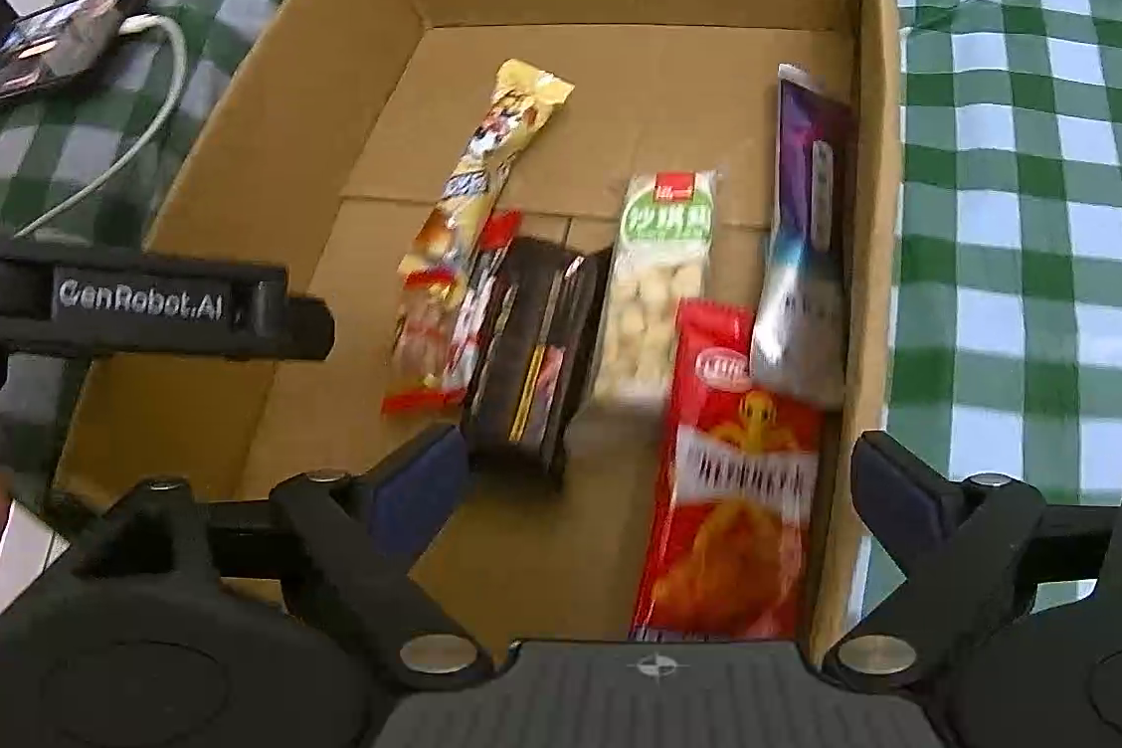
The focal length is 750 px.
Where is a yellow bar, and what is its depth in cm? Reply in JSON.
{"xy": [488, 175], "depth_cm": 33.7}
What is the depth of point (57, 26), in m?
0.306
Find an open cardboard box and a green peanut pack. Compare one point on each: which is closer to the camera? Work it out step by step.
Open cardboard box: at (876, 155), depth ~ 21.8 cm
Green peanut pack: at (657, 284), depth ~ 28.5 cm
Compare the depths: 21.8 < 28.5
Closer: open cardboard box
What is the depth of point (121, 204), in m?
0.293
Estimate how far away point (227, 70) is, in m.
0.348
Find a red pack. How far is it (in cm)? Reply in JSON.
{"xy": [732, 493], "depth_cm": 24.2}
